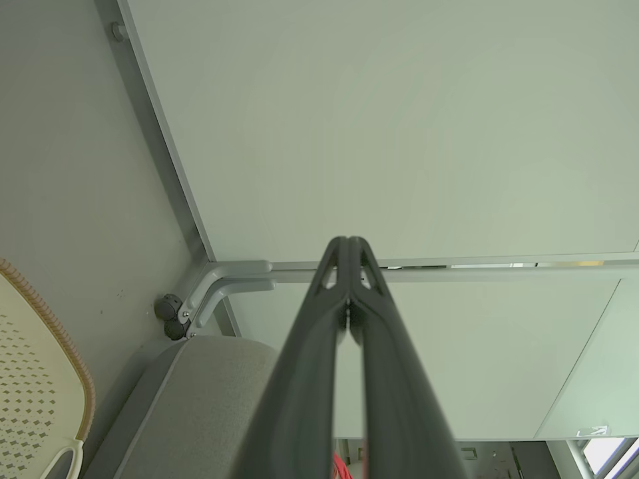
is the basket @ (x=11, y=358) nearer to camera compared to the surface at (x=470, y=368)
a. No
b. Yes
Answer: b. Yes
